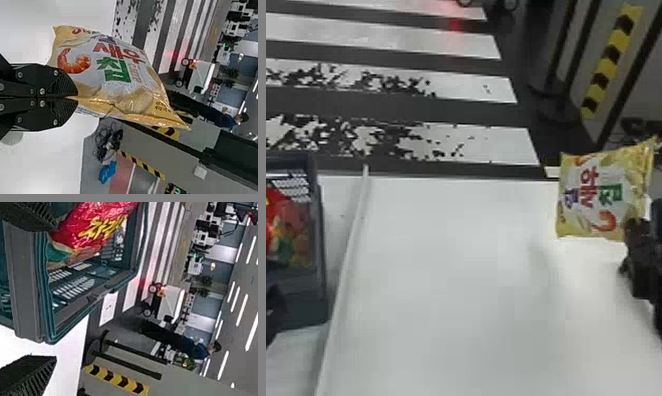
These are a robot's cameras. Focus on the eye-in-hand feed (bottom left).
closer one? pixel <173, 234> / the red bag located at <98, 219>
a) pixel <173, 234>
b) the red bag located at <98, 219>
b
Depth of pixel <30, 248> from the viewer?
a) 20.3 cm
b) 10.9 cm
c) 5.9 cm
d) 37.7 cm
a
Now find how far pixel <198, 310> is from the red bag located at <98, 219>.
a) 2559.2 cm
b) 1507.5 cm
b
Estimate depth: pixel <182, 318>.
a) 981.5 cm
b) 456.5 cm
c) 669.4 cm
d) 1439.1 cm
d
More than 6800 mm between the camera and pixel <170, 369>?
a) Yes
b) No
b
